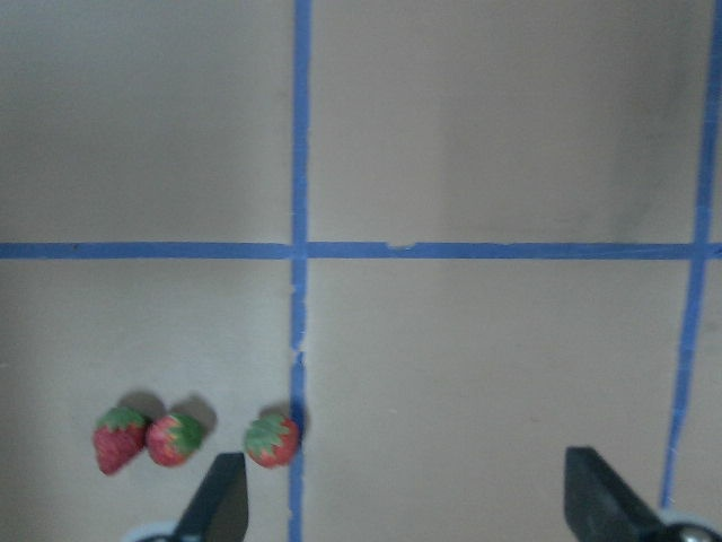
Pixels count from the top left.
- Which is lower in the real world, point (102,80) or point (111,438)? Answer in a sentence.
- Point (102,80) is lower.
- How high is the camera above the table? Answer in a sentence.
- It's 31.7 cm up.
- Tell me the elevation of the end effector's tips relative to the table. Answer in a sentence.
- The tips are 16.7 cm up.
